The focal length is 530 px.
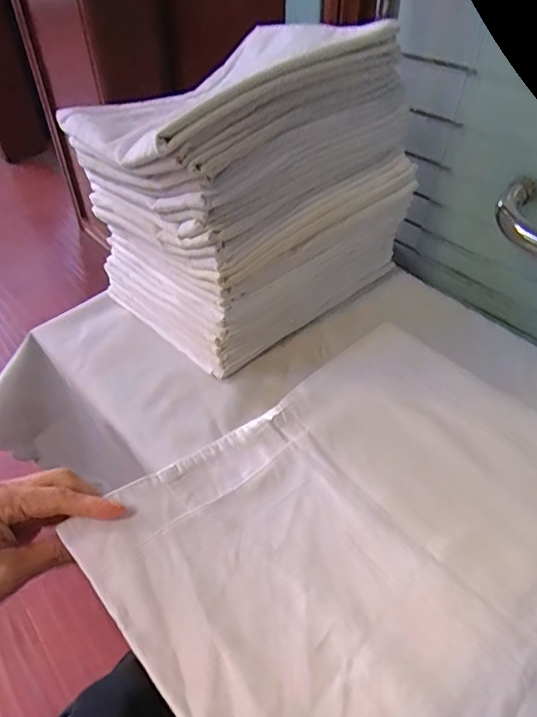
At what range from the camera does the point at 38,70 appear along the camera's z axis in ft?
6.961

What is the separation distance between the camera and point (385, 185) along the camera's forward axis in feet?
1.863

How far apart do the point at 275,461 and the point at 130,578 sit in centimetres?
15.0

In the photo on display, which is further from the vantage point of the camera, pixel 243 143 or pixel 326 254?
pixel 326 254

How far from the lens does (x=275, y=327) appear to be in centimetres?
56.2

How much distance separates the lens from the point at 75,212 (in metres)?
2.316

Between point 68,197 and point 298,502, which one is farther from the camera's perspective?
point 68,197

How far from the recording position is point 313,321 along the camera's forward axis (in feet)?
1.988

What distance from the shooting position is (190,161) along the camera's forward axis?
0.405 m

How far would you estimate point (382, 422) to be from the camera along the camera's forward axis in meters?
0.493

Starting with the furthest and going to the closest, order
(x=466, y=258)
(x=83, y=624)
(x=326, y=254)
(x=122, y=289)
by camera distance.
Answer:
(x=83, y=624) → (x=466, y=258) → (x=122, y=289) → (x=326, y=254)

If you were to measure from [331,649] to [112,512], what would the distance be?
183mm

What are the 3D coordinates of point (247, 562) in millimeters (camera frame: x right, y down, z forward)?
(-15, 151, 394)

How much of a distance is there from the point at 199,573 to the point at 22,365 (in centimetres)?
38.1

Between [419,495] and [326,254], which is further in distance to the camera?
[326,254]

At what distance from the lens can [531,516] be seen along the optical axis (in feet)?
1.399

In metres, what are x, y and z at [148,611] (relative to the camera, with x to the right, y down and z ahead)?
(-0.081, 0.170, 0.358)

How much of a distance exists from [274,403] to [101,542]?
19.9 centimetres

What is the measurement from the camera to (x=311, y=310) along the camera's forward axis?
23.40 inches

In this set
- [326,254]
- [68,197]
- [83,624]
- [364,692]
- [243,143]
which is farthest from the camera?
[68,197]

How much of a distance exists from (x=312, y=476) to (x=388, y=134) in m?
0.356

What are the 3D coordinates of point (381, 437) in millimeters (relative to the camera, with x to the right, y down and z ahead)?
(102, 71, 481)

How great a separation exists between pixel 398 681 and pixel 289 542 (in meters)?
0.116
